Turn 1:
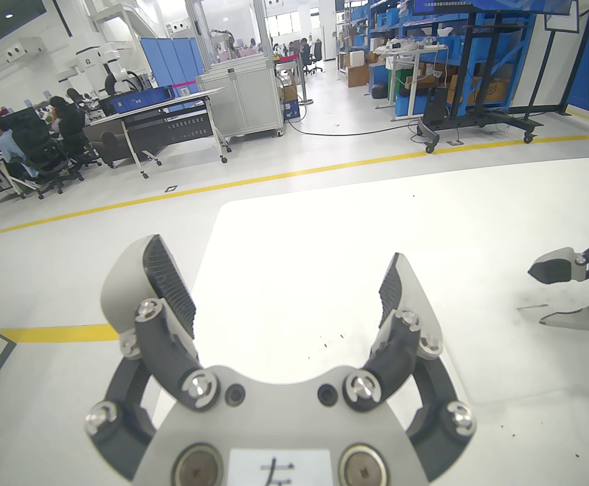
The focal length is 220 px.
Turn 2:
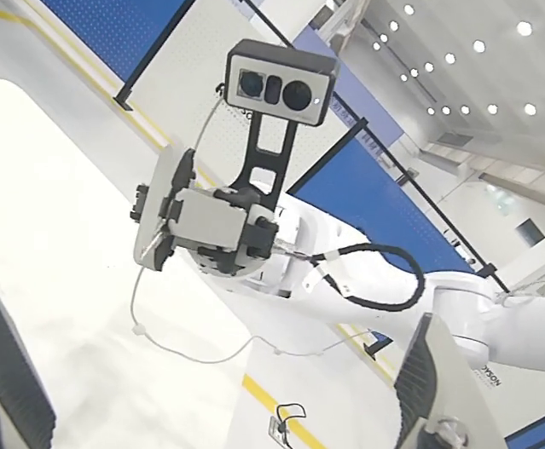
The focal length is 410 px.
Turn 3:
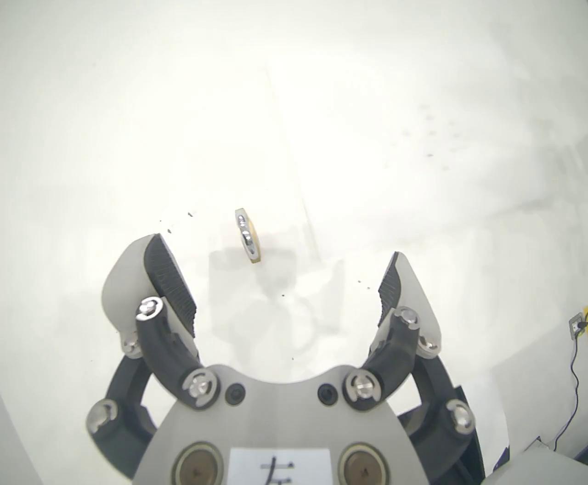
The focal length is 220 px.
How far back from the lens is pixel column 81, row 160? 0.19 m.
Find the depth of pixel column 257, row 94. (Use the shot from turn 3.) 0.21 m.
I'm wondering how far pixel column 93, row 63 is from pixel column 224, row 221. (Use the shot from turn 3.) 0.20 m.
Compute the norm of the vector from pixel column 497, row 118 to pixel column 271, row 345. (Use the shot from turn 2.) 6.12 m.
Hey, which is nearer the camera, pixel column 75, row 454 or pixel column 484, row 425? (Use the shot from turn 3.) Pixel column 75, row 454.
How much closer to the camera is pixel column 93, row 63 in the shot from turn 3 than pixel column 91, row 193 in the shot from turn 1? 2.34 m.
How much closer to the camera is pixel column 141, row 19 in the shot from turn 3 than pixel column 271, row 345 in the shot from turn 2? 2.06 m.
